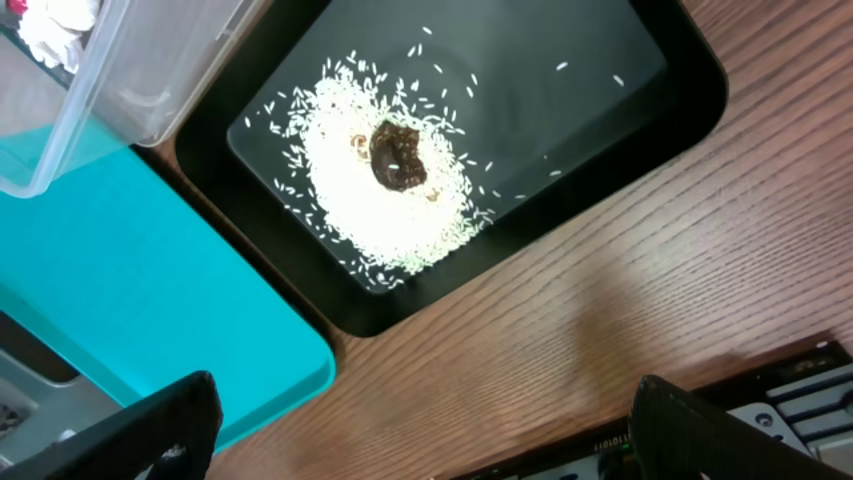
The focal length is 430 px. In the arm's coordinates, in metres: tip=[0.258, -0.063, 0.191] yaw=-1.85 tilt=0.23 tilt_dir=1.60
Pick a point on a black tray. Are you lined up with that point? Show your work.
Black tray: at (632, 135)
Going straight down, the gripper lands at: (495, 145)
Offset right in the picture ≈ 0.075 m
Offset up in the picture ≈ 0.011 m
Picture right, in the arm's axes = (cos(yaw), sin(yaw)) = (cos(-1.85), sin(-1.85)) = (-0.276, -0.961)
Picture up, in the arm's axes = (-sin(yaw), cos(yaw)) = (0.961, -0.276)
Move = offset right · picture right + offset up · picture up = 0.075 · (-0.276, -0.961) + 0.011 · (0.961, -0.276) = (-0.010, -0.075) m
Goal = tip + move = (0.258, -0.063) + (-0.010, -0.075) = (0.248, -0.138) m
Length of the move = √((-0.010)² + (-0.075)²) = 0.076 m
Lined up (within 0.02 m)? 0.076 ≥ 0.02, so no
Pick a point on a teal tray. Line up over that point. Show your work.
Teal tray: at (131, 288)
Going straight down, the gripper lands at: (495, 145)
Offset right in the picture ≈ -0.332 m
Offset up in the picture ≈ -0.163 m
Picture right, in the arm's axes = (cos(yaw), sin(yaw)) = (cos(-1.85), sin(-1.85)) = (-0.276, -0.961)
Picture up, in the arm's axes = (-sin(yaw), cos(yaw)) = (0.961, -0.276)
Move = offset right · picture right + offset up · picture up = -0.332 · (-0.276, -0.961) + (-0.163) · (0.961, -0.276) = (-0.065, 0.364) m
Goal = tip + move = (0.258, -0.063) + (-0.065, 0.364) = (0.193, 0.301) m
Length of the move = √((-0.065)² + 0.364²) = 0.370 m
Lined up to begin with (within 0.02 m)? 0.370 ≥ 0.02, so no
